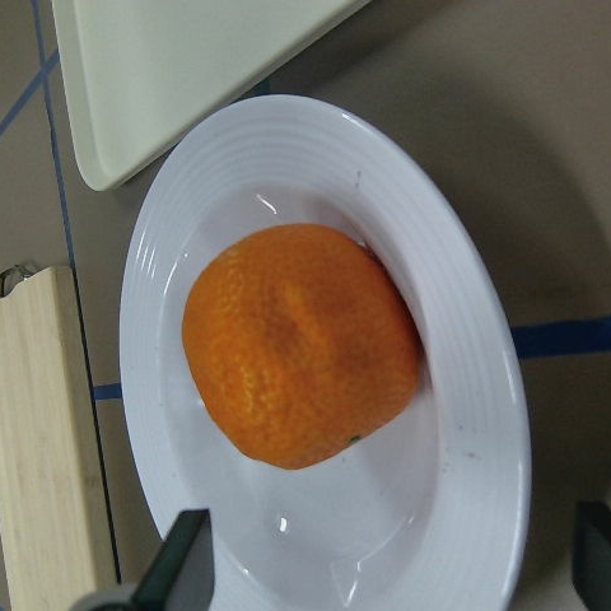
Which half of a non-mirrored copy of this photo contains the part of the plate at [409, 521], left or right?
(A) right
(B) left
(A) right

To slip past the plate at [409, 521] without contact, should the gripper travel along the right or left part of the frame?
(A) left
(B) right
(A) left

